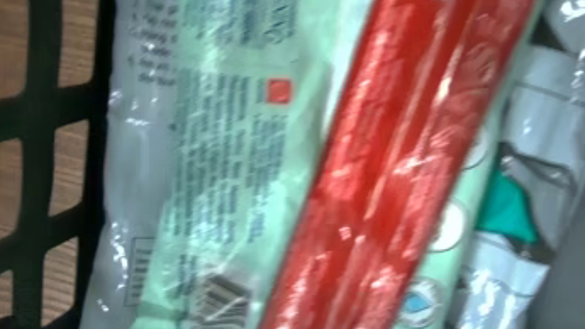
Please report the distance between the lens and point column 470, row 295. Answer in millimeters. 135 mm
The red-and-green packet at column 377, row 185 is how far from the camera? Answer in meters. 0.114 m
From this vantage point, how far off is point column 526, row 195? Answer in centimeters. 12.4 cm
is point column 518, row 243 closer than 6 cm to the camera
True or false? false
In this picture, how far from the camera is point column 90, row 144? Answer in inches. 6.1 in
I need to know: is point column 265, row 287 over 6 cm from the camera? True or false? true
